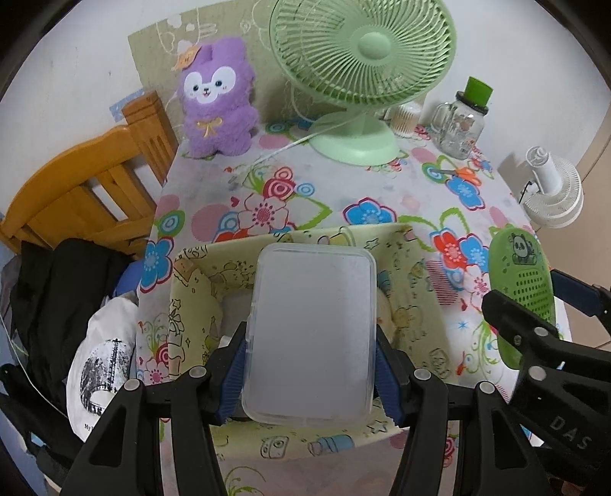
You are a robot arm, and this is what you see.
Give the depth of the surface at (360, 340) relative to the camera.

9.5 cm

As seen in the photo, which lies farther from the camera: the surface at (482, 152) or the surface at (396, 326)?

The surface at (482, 152)

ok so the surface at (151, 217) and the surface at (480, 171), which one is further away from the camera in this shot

The surface at (151, 217)

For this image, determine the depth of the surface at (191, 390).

6.4 cm

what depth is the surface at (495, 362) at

21.4 cm

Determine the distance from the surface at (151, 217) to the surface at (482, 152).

89.8 cm

